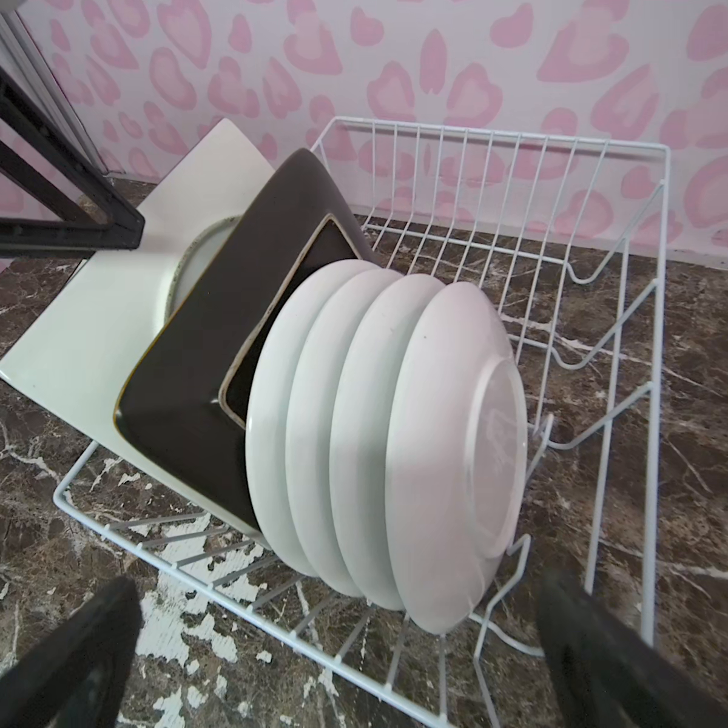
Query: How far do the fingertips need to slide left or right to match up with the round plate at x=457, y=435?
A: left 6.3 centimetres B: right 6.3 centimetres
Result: B
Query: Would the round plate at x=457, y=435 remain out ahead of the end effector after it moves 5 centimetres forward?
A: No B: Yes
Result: B
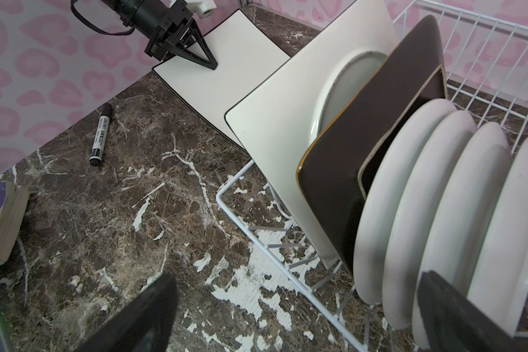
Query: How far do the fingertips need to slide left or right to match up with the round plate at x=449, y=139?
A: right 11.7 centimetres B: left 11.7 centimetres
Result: A
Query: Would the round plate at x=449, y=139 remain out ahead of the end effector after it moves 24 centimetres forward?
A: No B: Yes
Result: A
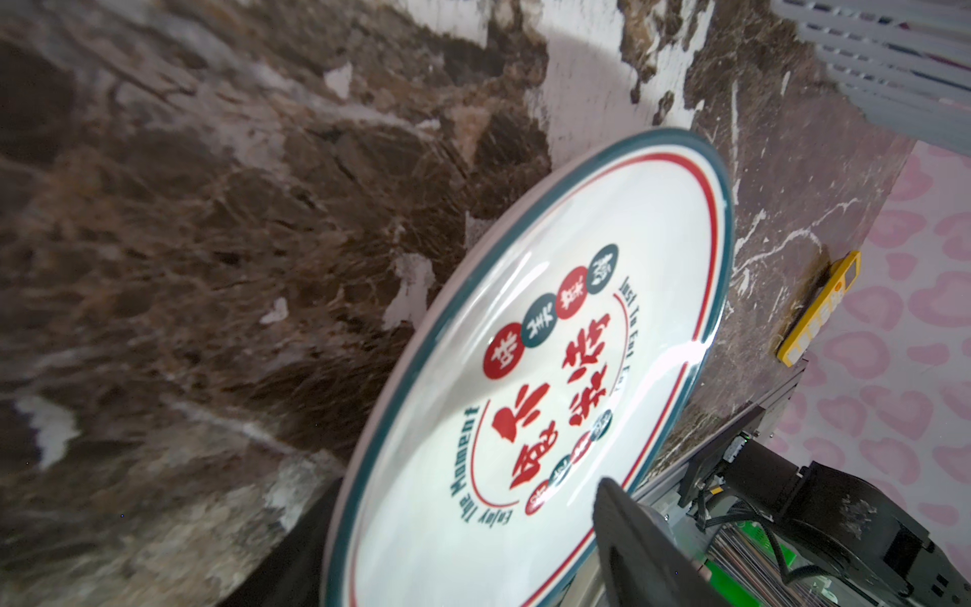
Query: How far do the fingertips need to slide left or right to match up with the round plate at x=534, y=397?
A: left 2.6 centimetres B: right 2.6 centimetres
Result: B
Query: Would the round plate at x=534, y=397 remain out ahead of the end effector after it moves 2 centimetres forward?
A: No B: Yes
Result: B
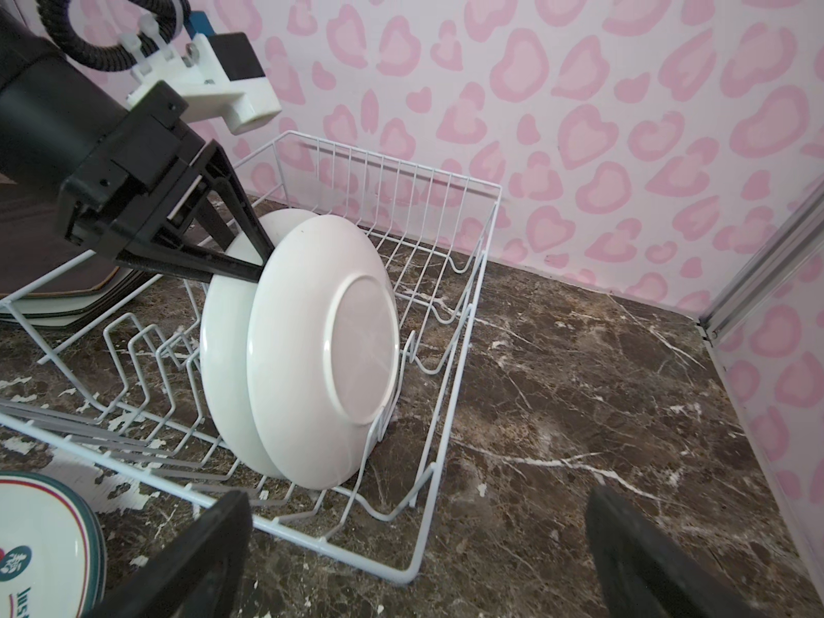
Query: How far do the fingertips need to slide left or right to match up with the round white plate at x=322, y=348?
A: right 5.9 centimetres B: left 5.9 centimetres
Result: B
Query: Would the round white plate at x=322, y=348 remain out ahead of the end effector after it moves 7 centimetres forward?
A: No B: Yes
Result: B
